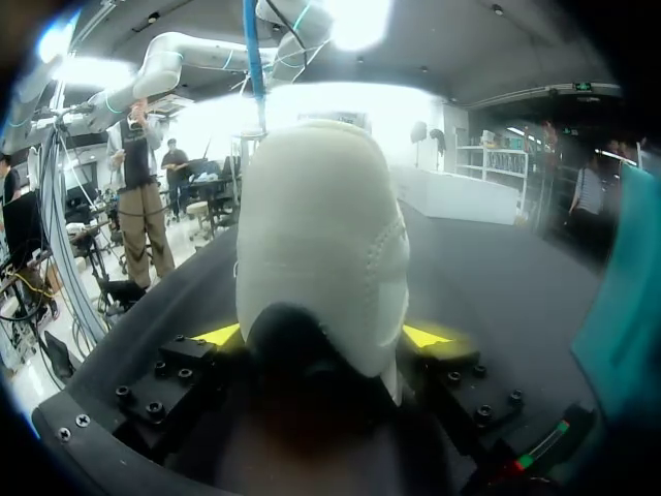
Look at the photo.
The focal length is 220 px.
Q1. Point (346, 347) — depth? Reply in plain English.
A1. Close to 6.7 cm.

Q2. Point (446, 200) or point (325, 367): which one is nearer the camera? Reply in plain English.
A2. Should be point (325, 367).

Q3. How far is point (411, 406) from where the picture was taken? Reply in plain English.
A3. It's about 8.4 cm away.

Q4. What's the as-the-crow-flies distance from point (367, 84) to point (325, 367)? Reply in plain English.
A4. 531.9 cm

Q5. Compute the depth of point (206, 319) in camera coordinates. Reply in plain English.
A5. The camera is 14.9 cm from point (206, 319).

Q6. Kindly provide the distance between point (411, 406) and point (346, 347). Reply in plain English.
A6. About 6.4 cm, straight-line.

